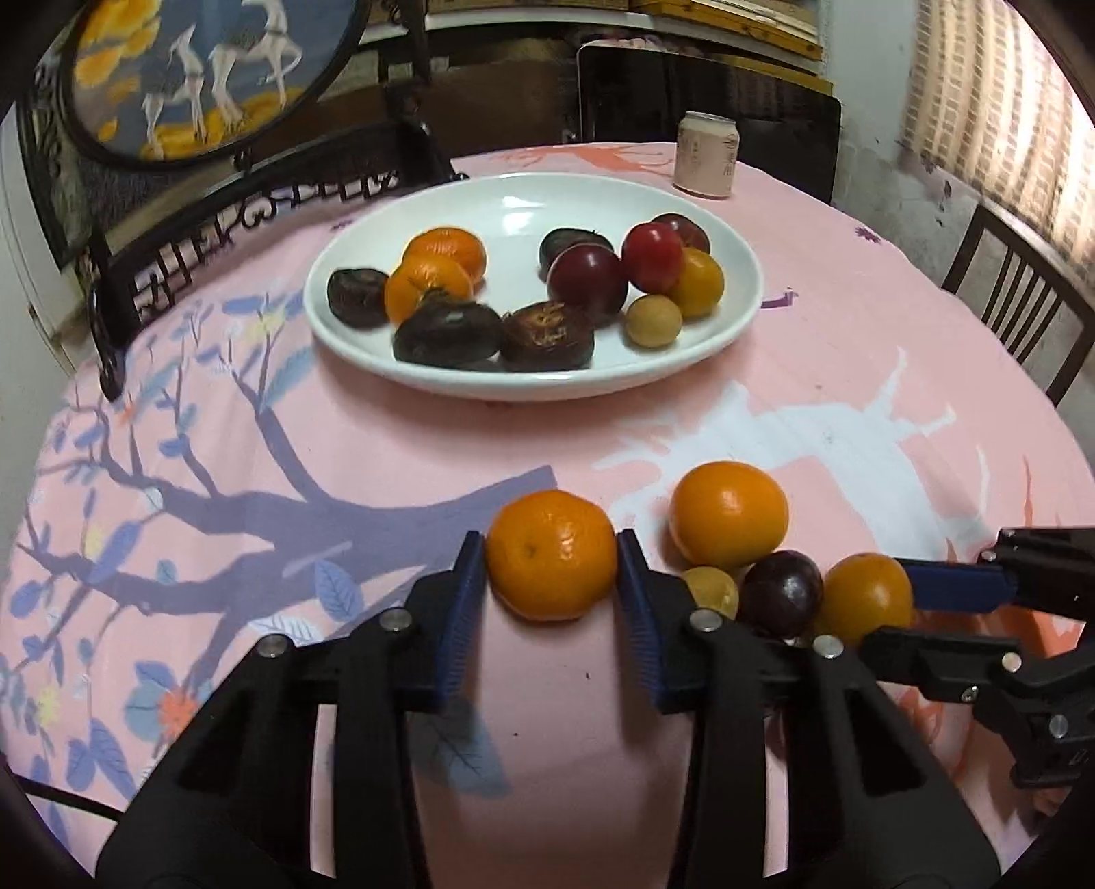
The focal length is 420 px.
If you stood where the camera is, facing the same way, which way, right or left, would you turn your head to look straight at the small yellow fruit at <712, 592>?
right
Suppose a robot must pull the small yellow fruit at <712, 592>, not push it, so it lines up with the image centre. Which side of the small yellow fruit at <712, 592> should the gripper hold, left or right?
left
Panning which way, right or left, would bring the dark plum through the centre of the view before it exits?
right
